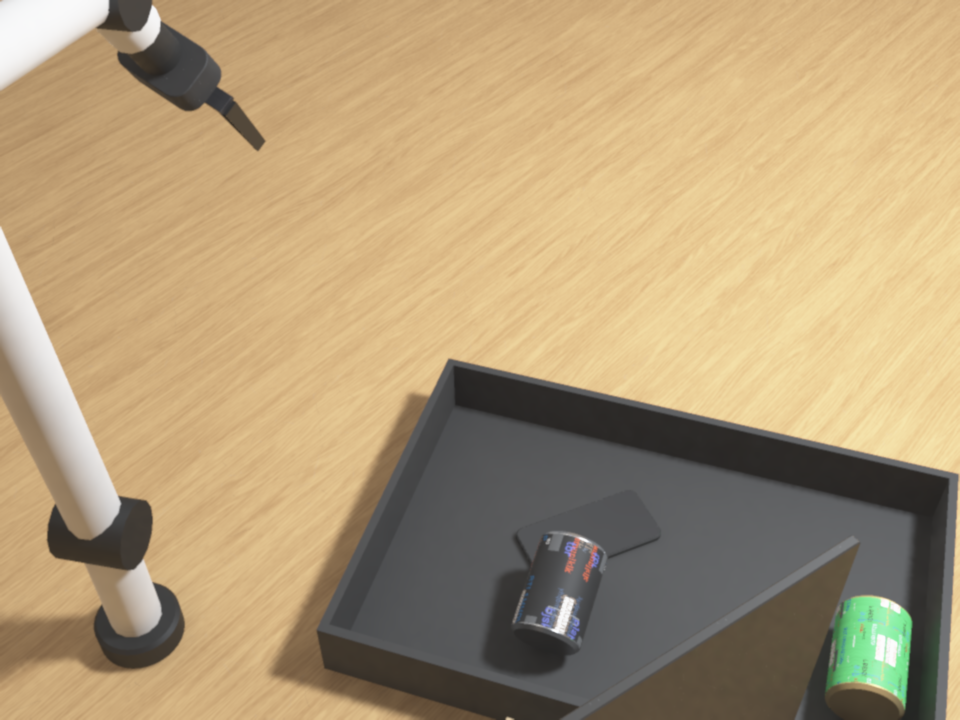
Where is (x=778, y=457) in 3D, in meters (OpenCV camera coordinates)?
(0.346, 0.113, 1.354)

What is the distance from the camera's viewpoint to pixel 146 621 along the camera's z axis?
120.0 cm

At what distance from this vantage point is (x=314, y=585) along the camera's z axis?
129.1cm

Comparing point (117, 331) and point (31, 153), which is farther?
point (31, 153)

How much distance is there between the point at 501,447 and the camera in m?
1.424

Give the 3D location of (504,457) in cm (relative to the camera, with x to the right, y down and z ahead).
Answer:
(3.0, 11.8, 141.2)

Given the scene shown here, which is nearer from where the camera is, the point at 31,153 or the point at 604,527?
the point at 604,527

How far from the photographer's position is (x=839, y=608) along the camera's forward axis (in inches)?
47.44

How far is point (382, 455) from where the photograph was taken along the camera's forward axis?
1421 mm

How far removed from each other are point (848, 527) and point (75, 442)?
0.846 metres

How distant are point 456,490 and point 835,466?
0.437m

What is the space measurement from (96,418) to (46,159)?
59.2 centimetres

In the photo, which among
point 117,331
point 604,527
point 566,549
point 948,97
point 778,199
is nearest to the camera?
point 566,549

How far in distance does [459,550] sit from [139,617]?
1.153ft

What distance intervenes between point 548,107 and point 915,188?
0.596 meters

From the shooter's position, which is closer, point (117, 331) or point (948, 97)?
point (117, 331)

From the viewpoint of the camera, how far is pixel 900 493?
1331 millimetres

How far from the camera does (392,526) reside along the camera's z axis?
1.317 m

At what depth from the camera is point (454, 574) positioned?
129.5cm

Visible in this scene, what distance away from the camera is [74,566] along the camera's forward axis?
1312mm

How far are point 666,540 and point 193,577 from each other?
1.747 ft

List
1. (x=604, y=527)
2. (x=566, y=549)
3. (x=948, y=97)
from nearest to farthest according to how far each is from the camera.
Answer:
(x=566, y=549) < (x=604, y=527) < (x=948, y=97)

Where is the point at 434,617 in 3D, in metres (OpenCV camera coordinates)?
(-0.049, 0.277, 1.257)
